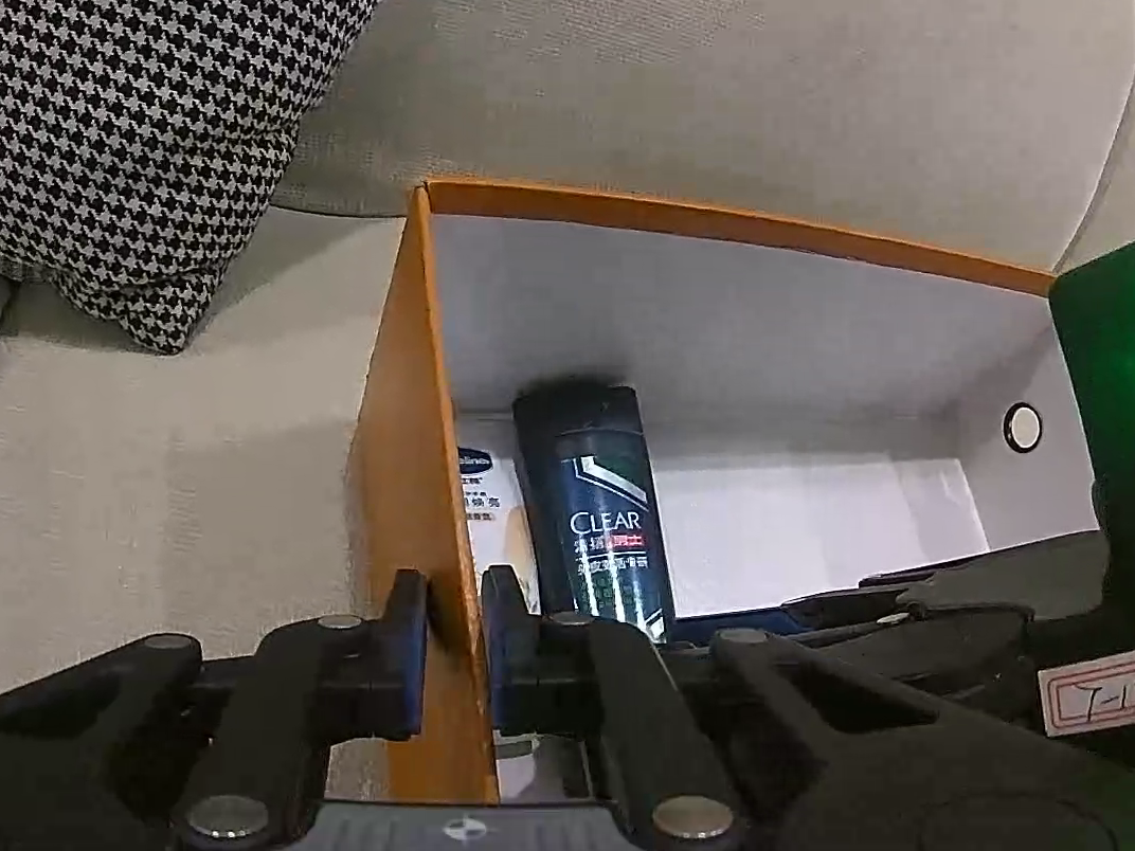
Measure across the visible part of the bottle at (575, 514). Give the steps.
Real size ≈ 4.1 cm
Edge pixels: (528, 523), (657, 501)
Size in pixels = √((657 - 528)² + (523 - 501)²) = 131 px
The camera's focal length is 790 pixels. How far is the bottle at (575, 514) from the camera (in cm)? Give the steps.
Depth = focal length · real size / size in pixels = 790 · 4.1 / 131 = 24.7 cm
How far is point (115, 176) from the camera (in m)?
0.227
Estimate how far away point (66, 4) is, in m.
0.194
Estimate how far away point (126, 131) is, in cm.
22.1
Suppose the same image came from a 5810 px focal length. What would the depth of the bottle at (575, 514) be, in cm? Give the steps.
Depth = focal length · real size / size in pixels = 5810 · 4.1 / 131 = 181.8 cm
